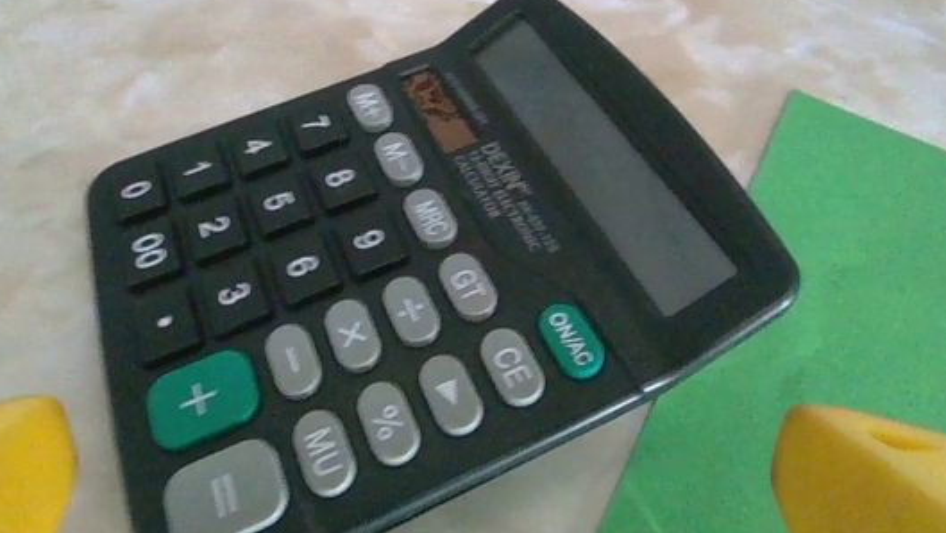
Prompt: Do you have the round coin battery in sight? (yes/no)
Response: No

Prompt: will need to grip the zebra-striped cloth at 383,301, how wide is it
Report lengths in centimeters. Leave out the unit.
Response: No zebra-striped cloth in this image

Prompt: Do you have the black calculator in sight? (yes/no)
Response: Yes

